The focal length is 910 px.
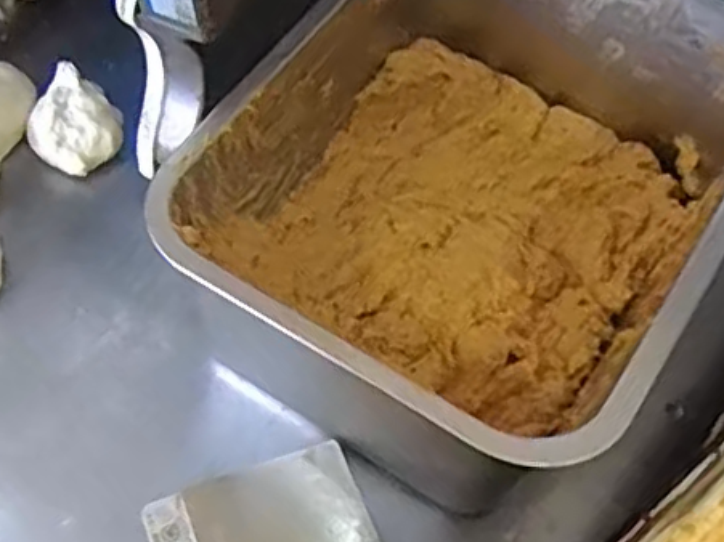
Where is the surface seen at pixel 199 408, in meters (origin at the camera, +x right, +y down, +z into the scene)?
(-0.107, 0.090, 0.580)

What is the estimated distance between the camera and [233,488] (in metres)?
0.535

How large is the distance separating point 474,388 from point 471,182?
181 millimetres

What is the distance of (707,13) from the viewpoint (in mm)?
613

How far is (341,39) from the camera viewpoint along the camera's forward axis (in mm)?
589

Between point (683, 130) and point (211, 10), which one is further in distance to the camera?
point (683, 130)

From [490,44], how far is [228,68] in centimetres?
21.8

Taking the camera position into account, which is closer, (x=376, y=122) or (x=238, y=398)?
(x=238, y=398)

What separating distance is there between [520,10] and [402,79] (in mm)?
94

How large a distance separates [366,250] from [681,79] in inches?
9.41

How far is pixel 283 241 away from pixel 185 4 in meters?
0.169

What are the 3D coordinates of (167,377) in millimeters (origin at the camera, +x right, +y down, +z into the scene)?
(-130, 71, 587)

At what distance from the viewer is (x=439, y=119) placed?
677 millimetres

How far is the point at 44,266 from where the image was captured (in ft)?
2.051

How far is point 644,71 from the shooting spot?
66.0 cm

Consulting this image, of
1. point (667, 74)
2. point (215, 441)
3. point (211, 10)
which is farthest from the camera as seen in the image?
point (667, 74)

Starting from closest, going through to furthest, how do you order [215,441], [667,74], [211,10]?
1. [211,10]
2. [215,441]
3. [667,74]

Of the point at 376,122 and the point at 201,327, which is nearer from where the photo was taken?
the point at 201,327

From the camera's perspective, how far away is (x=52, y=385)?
0.569 meters

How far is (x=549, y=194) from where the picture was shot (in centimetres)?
65.5

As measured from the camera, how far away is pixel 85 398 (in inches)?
22.36

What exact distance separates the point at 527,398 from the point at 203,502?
0.198m

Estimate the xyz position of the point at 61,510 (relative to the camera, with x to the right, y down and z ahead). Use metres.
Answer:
(-0.186, 0.149, 0.532)
